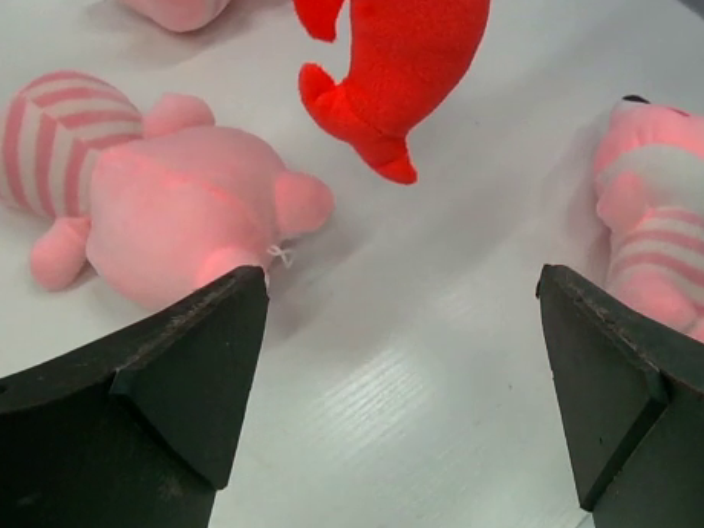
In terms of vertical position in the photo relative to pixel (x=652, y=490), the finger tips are further up.
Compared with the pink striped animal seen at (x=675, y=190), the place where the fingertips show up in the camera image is lower.
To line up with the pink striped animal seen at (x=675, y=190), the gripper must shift right.
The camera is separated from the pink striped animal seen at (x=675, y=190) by 0.36 metres.
